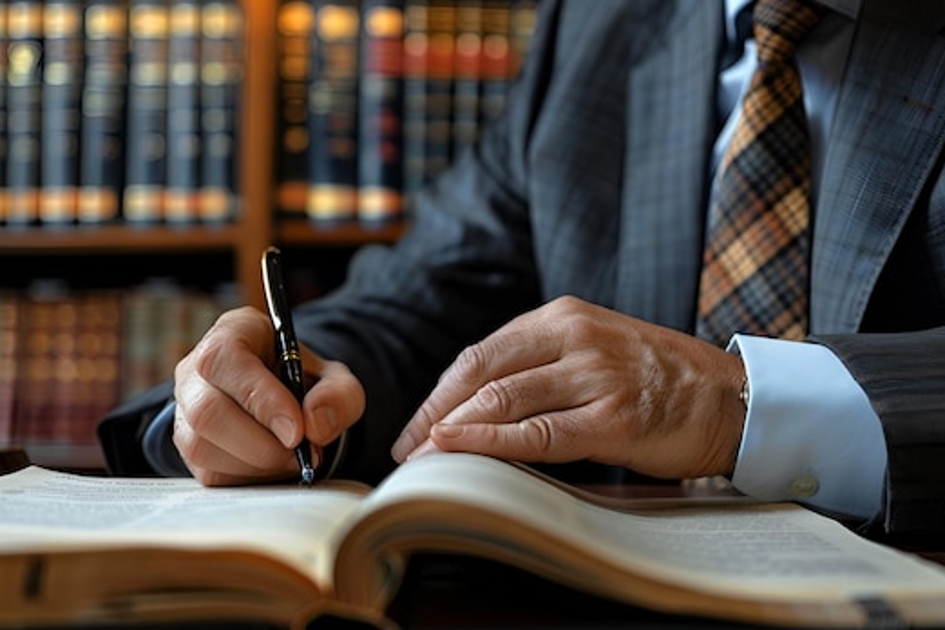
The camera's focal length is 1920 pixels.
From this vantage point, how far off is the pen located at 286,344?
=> 43.9 inches.
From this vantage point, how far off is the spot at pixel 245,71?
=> 72.1 inches.
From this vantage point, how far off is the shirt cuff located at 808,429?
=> 42.1 inches.
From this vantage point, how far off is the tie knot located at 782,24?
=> 53.1 inches.
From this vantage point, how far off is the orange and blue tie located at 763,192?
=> 52.5 inches.
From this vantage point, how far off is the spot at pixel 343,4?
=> 72.5 inches.
